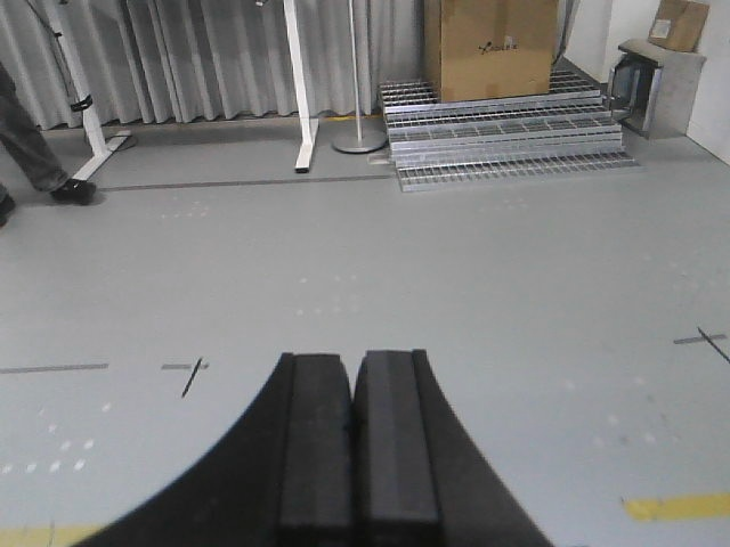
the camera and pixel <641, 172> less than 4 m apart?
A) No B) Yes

B

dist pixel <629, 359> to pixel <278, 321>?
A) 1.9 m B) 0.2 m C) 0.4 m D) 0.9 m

D

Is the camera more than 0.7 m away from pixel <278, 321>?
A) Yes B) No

A

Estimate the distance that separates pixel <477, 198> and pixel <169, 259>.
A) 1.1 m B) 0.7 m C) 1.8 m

A

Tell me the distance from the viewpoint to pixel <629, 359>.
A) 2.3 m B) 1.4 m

B

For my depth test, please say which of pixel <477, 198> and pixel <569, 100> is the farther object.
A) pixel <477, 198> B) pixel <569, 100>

B

